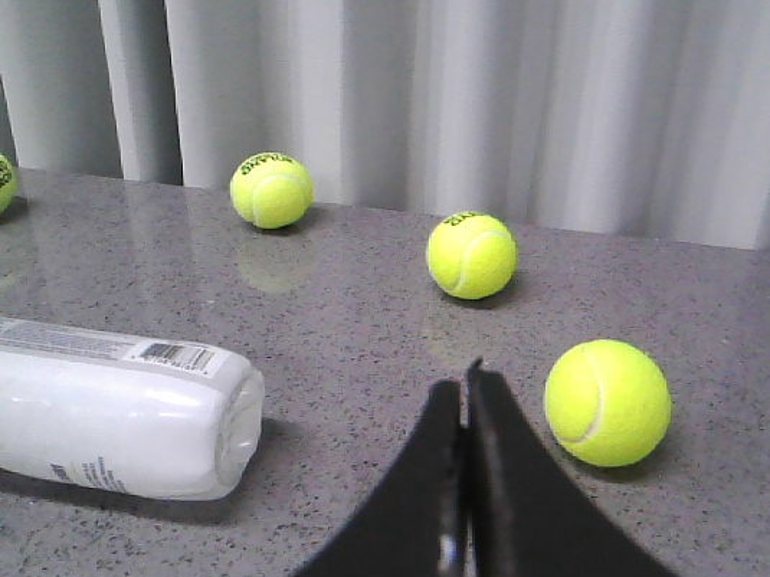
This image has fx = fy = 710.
In reality, the tennis ball at (x=606, y=392) is 6 cm wide.
The tennis ball at (x=606, y=392) has a depth from the camera of 36 cm.
